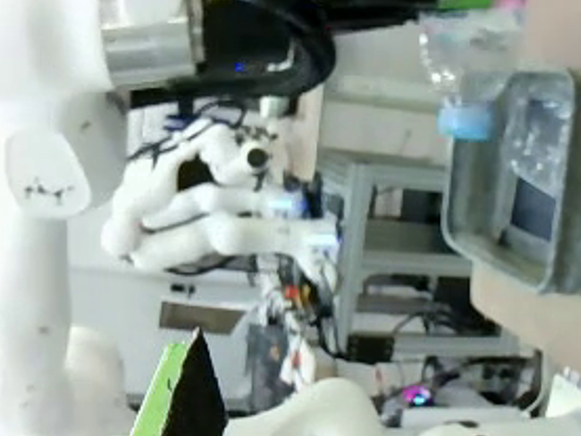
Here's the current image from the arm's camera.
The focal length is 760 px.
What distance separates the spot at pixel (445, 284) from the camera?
271 cm
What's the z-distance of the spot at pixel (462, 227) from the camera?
95 cm
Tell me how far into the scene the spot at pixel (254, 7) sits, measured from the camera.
42 cm
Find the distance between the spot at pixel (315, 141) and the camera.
239 cm
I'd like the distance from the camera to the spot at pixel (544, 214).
85 cm
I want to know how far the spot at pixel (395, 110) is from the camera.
293 cm
